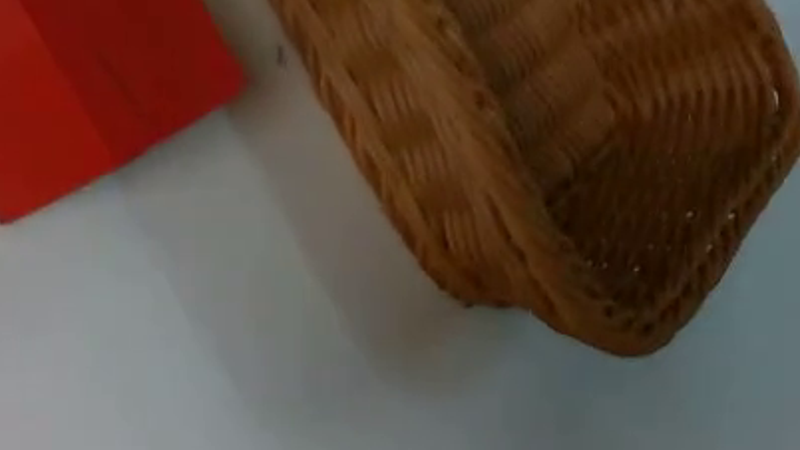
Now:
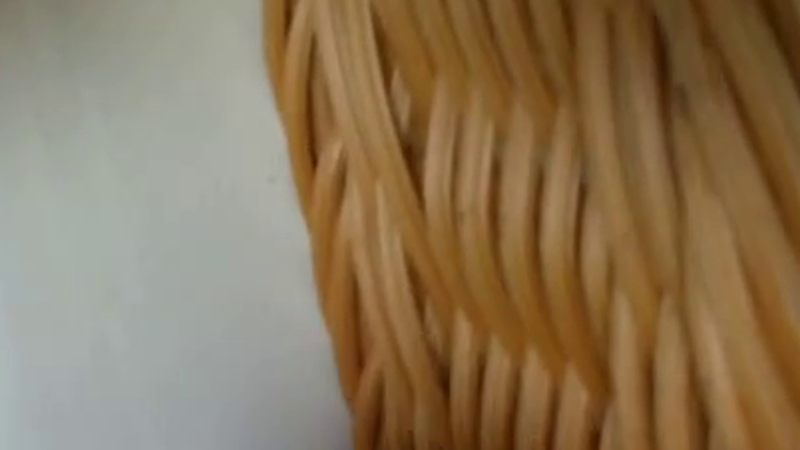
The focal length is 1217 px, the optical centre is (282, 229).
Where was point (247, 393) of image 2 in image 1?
[367, 200]
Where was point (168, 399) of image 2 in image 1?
[342, 203]
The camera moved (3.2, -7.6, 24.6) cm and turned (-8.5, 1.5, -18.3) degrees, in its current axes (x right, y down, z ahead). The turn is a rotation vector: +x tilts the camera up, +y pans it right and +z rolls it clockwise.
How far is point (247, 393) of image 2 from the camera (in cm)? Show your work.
In image 1: (367, 200)
Lens distortion: small
Without the rotation = (367, 200) rotated by (8.5, -1.5, 18.3) degrees = (370, 44)
Disparity in y = 44 - 393 = -349 px
Pixels from centre = 44 - 229 = -185 px
Depth = (focal length × move down - pixels from centre × move ahead) / disparity = (1217 × (-7.6) - (-185) × 24.6) / (-349) = (-9249.2 - (-4551)) / (-349) = -4698.2 / (-349) = 13.5 cm
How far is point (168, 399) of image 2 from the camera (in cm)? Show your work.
In image 1: (342, 203)
Lens distortion: small
Without the rotation = (342, 203) rotated by (8.5, -1.5, 18.3) degrees = (345, 39)
Disparity in y = 39 - 399 = -360 px
Pixels from centre = 39 - 229 = -190 px
Depth = (focal length × move down - pixels from centre × move ahead) / disparity = (1217 × (-7.6) - (-190) × 24.6) / (-360) = (-9249.2 - (-4674)) / (-360) = -4575.2 / (-360) = 12.7 cm
